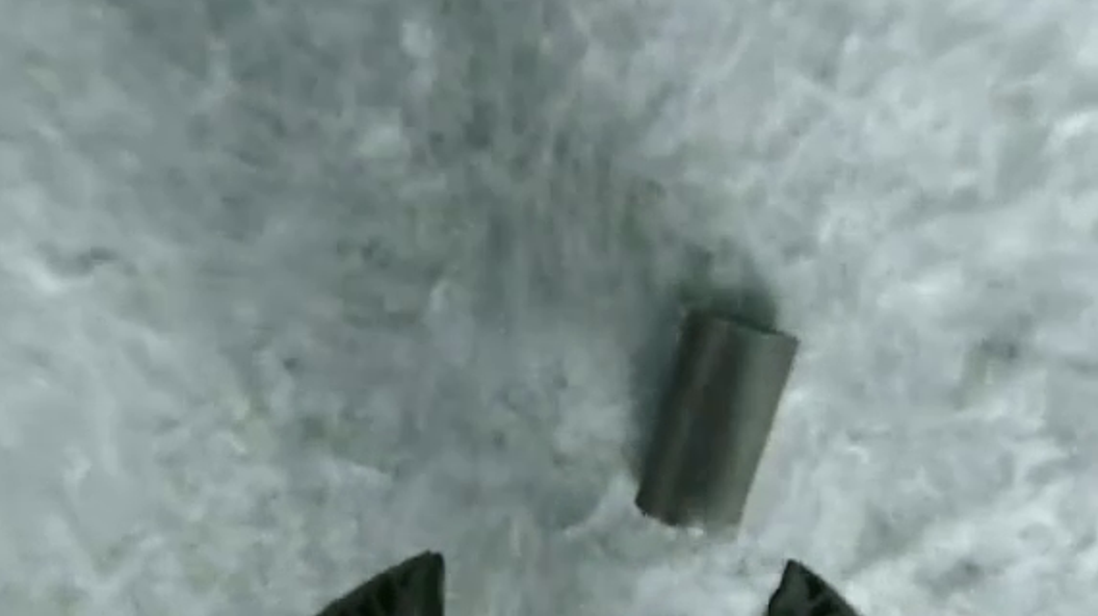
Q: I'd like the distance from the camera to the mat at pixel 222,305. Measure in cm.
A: 15.1 centimetres
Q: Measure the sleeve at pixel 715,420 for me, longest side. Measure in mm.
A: 34 millimetres
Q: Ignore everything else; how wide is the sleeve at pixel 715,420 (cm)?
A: 1.8 centimetres
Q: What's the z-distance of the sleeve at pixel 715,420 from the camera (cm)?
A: 13.6 centimetres
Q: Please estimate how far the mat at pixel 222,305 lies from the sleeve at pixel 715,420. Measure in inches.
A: 3.4 inches
